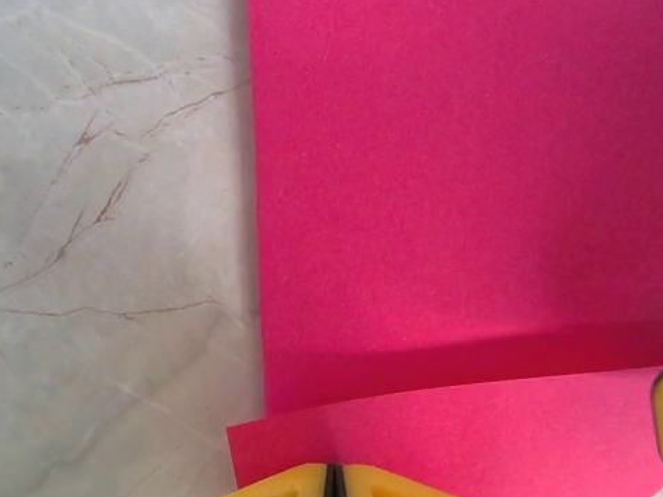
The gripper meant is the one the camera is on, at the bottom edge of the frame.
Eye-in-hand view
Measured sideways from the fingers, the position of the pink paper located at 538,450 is 4.5 cm to the right.
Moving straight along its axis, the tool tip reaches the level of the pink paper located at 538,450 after 2.4 cm.
